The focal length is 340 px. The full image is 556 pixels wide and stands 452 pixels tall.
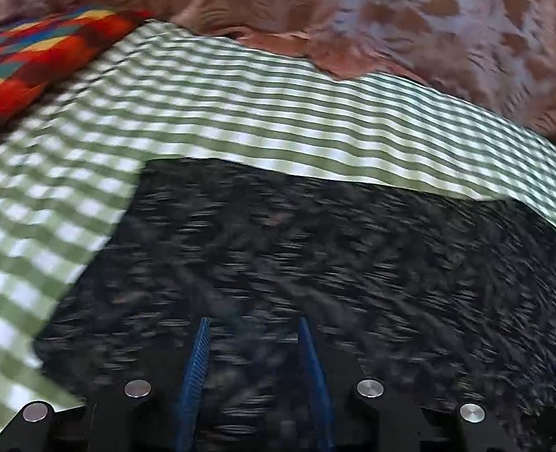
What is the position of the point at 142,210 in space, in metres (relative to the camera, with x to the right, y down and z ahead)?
(-0.081, -0.010, 0.196)

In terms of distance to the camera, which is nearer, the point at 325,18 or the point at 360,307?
the point at 360,307

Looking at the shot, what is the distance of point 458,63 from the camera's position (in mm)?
446

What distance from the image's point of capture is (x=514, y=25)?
359 millimetres

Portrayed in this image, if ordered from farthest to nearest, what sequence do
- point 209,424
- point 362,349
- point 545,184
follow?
1. point 545,184
2. point 362,349
3. point 209,424

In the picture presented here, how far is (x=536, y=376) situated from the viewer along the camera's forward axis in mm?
153

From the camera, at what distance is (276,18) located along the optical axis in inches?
17.35

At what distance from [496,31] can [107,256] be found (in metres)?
0.570

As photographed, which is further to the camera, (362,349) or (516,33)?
(516,33)

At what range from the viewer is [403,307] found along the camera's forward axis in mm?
170

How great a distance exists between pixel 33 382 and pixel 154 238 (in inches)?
4.18

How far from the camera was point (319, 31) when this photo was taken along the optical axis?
39.0 centimetres

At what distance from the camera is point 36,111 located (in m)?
0.286

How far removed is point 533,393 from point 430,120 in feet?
1.080

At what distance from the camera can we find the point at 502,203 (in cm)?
25.7

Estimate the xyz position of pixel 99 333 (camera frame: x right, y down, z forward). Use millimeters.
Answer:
(-83, 50, 140)

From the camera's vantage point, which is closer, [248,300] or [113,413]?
[113,413]

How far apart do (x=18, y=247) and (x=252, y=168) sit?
0.556ft

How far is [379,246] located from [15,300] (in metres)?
0.222

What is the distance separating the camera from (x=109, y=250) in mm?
176

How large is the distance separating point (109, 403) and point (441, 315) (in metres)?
0.166

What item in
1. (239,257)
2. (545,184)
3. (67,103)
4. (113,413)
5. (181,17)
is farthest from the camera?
(181,17)

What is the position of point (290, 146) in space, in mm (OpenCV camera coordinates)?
(11, -68, 291)
